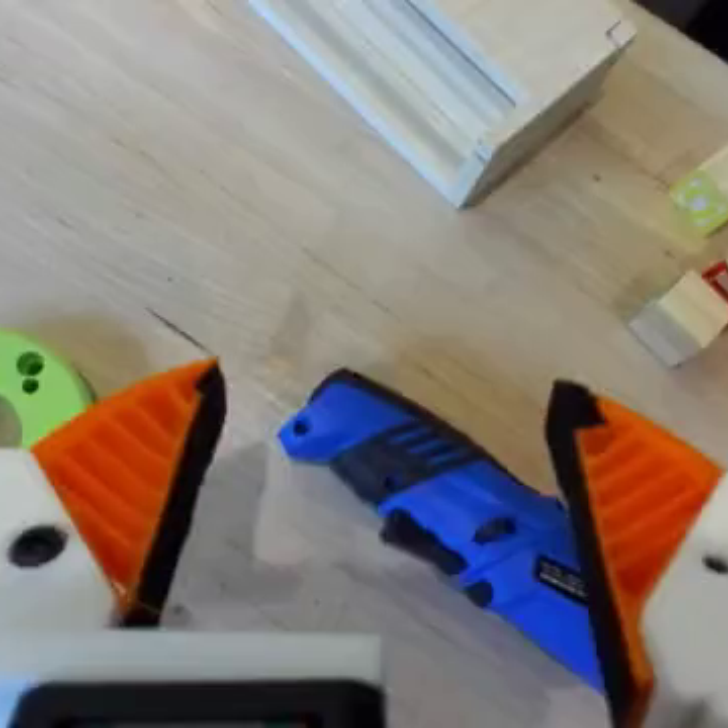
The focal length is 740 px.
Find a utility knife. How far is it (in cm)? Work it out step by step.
Position in the image: (443, 508)
Edge pixels: (437, 566), (506, 469)
Apparent size = √((506 − 437)² + (566 − 469)²) = 119 px
Actual size ≈ 4.7 cm
Distance from the camera = focal length × actual size ÷ apparent size = 740 × 4.7 ÷ 119 = 29.2 cm
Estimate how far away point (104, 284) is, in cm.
32.4
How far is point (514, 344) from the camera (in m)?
0.353
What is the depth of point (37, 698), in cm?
11.5
